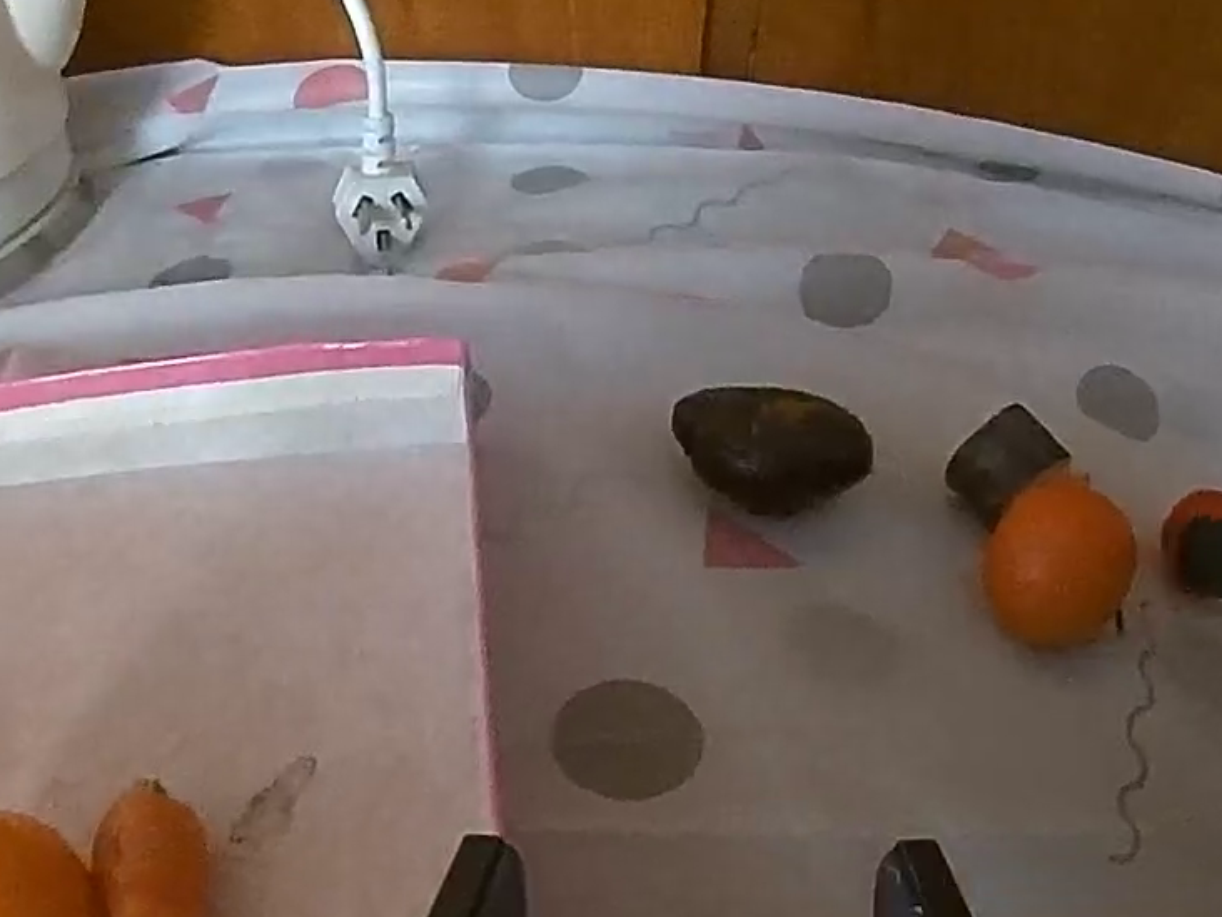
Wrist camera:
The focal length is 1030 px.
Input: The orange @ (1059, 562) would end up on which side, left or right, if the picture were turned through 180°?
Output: left
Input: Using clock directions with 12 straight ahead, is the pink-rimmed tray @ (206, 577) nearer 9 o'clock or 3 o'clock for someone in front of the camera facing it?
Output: 3 o'clock
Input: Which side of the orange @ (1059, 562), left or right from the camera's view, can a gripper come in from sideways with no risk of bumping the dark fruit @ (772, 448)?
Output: right
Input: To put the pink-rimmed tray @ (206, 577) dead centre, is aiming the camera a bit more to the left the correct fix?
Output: yes
